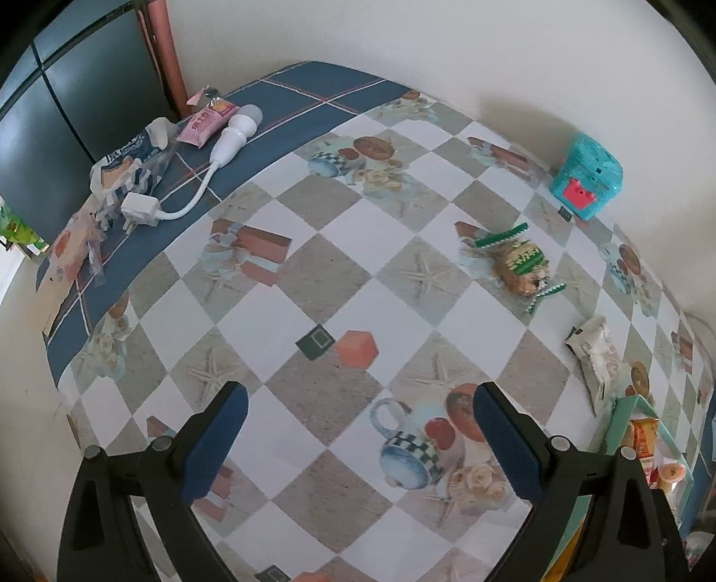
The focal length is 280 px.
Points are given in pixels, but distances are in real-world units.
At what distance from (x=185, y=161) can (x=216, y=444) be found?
0.383 meters

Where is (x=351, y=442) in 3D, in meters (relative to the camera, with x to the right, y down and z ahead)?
(-0.004, 0.108, 0.180)

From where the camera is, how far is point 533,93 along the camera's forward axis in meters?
0.267

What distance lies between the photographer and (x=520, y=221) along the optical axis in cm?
27.2

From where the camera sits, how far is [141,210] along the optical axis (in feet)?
0.761

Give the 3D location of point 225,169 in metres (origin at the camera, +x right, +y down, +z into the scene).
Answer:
(-0.161, -0.151, 0.295)

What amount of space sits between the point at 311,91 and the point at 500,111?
30.9 centimetres

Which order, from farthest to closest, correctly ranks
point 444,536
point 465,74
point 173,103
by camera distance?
point 173,103
point 465,74
point 444,536

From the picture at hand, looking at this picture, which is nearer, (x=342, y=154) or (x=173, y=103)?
(x=342, y=154)

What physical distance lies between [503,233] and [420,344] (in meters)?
0.136

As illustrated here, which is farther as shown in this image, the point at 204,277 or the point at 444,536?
the point at 204,277

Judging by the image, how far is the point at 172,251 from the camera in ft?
0.804

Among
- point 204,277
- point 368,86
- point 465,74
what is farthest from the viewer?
point 368,86

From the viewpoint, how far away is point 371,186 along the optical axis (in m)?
0.282

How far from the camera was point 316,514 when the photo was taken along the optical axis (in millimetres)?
155

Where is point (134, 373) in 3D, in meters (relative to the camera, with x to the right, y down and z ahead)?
(-0.206, 0.072, 0.191)

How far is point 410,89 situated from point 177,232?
0.426 meters

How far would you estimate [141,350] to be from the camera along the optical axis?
0.200 meters

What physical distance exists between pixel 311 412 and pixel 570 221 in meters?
0.371

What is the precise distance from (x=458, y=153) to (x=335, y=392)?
1.034 feet

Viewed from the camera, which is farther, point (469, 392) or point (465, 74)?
point (465, 74)

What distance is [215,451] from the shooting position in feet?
0.235

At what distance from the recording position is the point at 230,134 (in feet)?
0.944
